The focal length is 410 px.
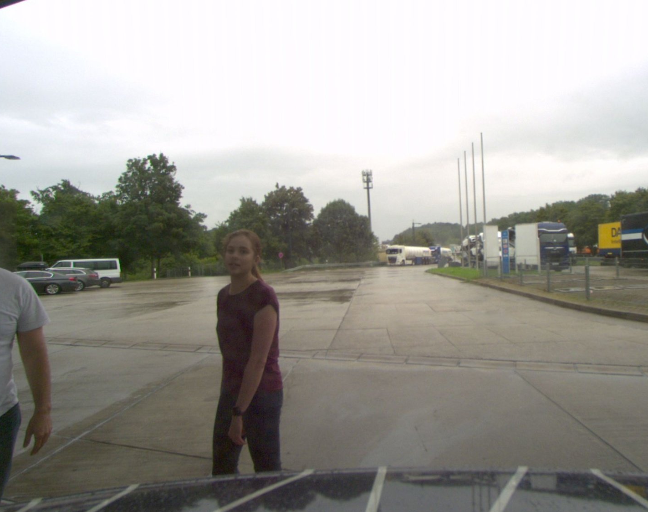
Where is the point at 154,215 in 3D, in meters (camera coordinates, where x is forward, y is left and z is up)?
(43.68, 16.10, 3.91)

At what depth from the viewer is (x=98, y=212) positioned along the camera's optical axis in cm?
4637

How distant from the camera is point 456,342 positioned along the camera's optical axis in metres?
7.42

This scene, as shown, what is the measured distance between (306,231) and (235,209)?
1021 cm

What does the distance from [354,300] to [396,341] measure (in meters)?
7.39

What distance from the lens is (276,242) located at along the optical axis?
185 ft

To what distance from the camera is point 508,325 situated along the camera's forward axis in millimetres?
8924

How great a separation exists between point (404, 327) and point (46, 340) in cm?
802

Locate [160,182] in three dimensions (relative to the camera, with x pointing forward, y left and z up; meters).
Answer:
(45.62, 16.29, 7.50)

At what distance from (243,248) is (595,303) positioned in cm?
4959

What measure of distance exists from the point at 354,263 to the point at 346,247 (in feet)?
9.18

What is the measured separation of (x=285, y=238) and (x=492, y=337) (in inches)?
2153

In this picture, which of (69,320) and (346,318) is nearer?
(346,318)

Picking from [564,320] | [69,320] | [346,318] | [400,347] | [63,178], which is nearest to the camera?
[400,347]

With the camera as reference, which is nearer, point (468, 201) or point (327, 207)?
point (468, 201)

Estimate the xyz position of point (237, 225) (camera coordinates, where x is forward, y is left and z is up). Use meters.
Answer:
(57.63, 11.00, 4.07)

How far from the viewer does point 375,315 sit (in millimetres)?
11493

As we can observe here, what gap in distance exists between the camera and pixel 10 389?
6.38 feet

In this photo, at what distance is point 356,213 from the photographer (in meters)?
66.0

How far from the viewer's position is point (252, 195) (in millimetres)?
57728

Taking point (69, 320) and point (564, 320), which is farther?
point (69, 320)

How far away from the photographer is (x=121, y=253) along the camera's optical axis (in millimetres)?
47998

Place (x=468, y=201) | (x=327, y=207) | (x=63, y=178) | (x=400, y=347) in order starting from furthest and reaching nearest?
(x=63, y=178), (x=327, y=207), (x=468, y=201), (x=400, y=347)
